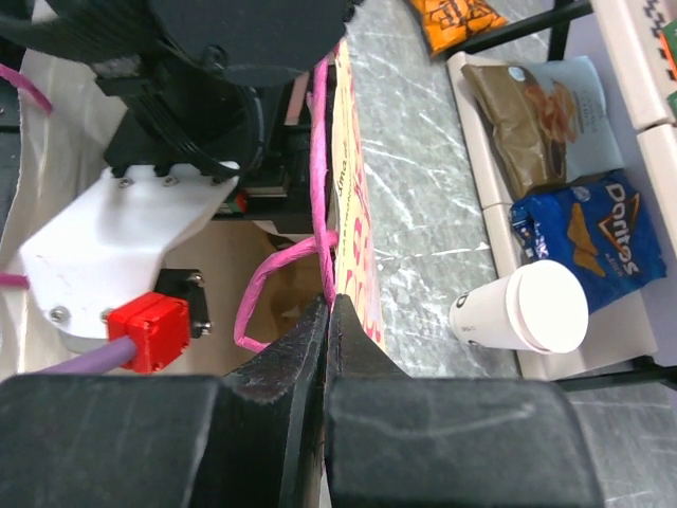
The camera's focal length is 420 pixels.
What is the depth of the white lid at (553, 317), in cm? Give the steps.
True size ≈ 8.8 cm
Endpoints: (553, 261), (553, 351)
Size in the image = 351 - 261 = 90 px
Depth = focal length · true size / size in the image = 420 · 8.8 / 90 = 41.1 cm
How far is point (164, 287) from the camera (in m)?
0.143
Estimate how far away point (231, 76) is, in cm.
8.3
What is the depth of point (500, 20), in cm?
62.2
